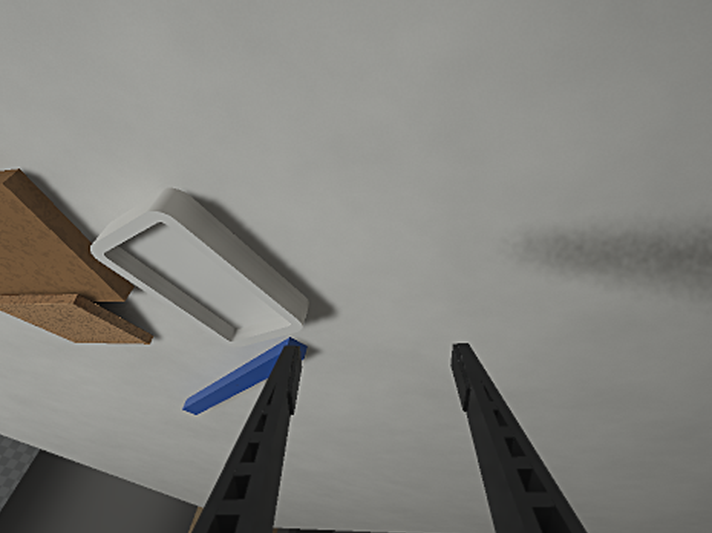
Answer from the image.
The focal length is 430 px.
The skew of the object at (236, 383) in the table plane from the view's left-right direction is 51 degrees.
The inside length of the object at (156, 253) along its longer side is 9.6 centimetres.
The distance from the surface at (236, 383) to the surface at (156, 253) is 15.5 centimetres.
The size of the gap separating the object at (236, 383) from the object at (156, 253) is 2.3 centimetres.
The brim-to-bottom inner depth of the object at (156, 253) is 1.0 centimetres.
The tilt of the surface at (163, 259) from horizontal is 0 degrees.
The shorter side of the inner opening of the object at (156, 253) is 5.8 centimetres.
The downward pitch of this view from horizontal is 39 degrees.
